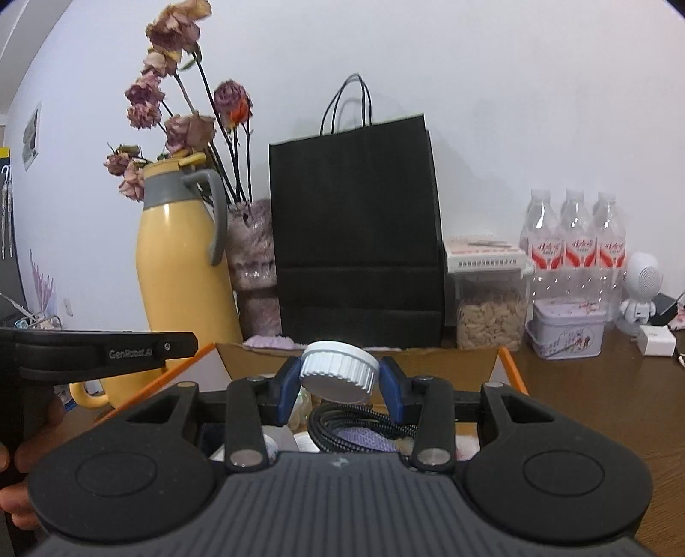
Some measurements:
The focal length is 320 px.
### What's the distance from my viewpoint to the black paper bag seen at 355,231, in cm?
44.3

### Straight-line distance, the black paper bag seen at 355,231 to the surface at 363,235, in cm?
1.3

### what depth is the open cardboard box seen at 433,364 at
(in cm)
29.8

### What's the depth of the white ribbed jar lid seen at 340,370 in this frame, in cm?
12.5

